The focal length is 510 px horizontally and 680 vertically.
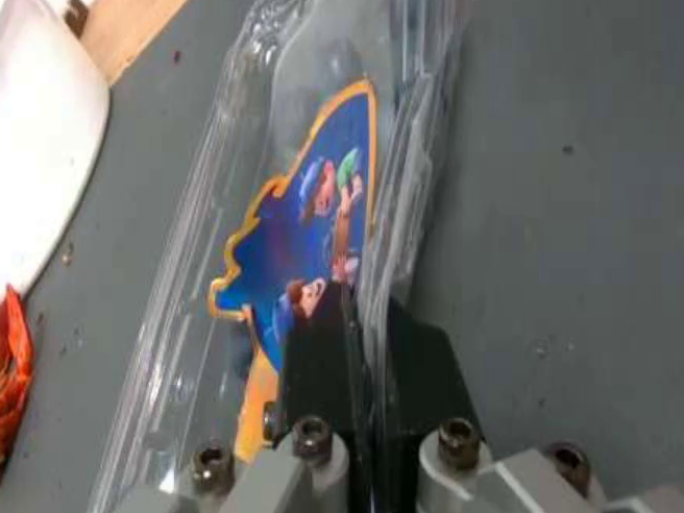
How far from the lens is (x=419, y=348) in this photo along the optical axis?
0.12 m

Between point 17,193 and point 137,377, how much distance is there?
16.7 cm

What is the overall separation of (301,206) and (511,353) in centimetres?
8.3

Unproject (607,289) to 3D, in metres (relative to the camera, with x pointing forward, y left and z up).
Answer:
(0.116, -0.059, -0.006)

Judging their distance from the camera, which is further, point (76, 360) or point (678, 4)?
point (76, 360)

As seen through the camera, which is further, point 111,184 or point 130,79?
point 130,79

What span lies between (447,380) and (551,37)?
9.2cm

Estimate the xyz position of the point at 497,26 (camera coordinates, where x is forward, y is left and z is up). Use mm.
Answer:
(169, -50, 55)

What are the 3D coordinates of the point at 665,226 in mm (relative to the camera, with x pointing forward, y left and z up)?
(114, -70, 5)

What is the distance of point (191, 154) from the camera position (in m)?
0.27

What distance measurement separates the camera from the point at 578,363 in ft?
0.37

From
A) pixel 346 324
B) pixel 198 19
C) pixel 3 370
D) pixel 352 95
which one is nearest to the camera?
pixel 346 324

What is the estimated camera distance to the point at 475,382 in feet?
0.41

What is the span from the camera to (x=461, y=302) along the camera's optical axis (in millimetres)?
136

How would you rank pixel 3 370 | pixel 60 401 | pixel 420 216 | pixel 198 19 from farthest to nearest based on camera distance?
1. pixel 198 19
2. pixel 3 370
3. pixel 60 401
4. pixel 420 216

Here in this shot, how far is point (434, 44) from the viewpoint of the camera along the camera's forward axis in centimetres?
17.1

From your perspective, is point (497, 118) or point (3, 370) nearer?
point (497, 118)

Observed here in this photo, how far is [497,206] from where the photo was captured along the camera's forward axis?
142mm

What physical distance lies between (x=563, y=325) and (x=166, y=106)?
0.27 m

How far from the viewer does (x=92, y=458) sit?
212 millimetres

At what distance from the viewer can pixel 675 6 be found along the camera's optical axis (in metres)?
0.14

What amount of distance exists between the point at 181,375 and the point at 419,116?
114 mm

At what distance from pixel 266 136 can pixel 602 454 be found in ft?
0.53
